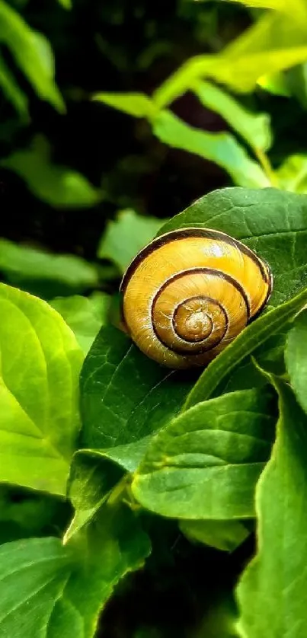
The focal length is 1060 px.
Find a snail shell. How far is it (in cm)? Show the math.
Position in the image: (192, 295)
Edges: (129, 334), (256, 255)
Size in pixels = sqrt((256 - 129)^2 + (334 - 255)^2) = 150 px
Physical size: about 2.1 cm
Depth = focal length * physical size / size in pixels = 1060 * 2.1 / 150 = 14.8 cm
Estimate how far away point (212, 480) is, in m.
0.128
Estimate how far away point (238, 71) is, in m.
0.133
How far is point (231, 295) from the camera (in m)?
0.150
